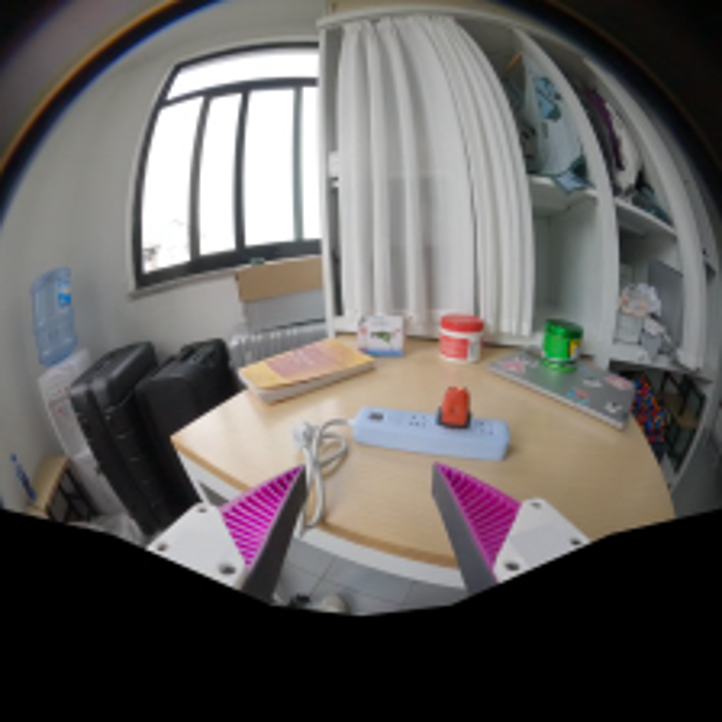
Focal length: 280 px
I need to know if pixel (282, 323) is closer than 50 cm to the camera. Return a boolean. False
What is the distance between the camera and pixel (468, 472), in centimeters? 27.8 cm.
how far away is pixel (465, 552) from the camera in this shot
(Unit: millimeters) 78 mm.
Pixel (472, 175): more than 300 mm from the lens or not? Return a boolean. True
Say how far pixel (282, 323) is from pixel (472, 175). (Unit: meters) 0.793 m.
